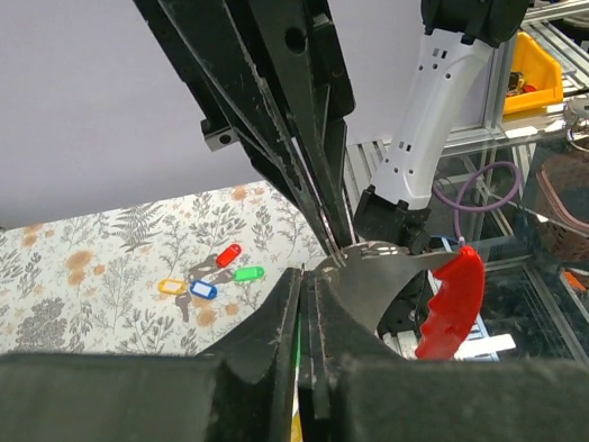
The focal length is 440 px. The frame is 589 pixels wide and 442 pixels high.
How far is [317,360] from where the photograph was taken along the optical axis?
73 mm

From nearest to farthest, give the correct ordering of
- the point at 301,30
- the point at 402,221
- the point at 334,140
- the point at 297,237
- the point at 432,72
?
1. the point at 301,30
2. the point at 334,140
3. the point at 432,72
4. the point at 402,221
5. the point at 297,237

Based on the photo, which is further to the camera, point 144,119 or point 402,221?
point 144,119

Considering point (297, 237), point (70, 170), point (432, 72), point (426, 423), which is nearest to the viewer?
point (426, 423)

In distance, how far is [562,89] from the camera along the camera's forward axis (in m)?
0.81

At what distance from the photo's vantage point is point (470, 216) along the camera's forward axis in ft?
2.25

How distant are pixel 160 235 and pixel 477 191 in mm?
554

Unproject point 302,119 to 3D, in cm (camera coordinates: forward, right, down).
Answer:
(16.6, 0.3, -3.8)

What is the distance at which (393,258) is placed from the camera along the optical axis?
170 mm

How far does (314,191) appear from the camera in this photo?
0.17 m

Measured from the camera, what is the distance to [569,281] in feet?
1.88

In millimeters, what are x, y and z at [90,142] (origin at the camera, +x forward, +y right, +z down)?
(814, -375, -145)

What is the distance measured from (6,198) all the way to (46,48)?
35.0 centimetres

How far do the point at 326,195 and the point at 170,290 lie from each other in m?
0.57

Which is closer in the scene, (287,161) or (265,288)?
(287,161)

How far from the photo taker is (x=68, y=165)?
0.84m

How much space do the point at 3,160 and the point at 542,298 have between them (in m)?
0.93

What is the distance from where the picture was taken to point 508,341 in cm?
53.1

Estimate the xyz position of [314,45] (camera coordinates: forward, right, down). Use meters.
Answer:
(0.193, 0.009, -0.077)

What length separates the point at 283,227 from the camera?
0.74 m

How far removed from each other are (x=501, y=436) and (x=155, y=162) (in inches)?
34.86

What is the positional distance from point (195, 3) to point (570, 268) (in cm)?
61.7

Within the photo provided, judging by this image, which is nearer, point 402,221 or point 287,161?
point 287,161
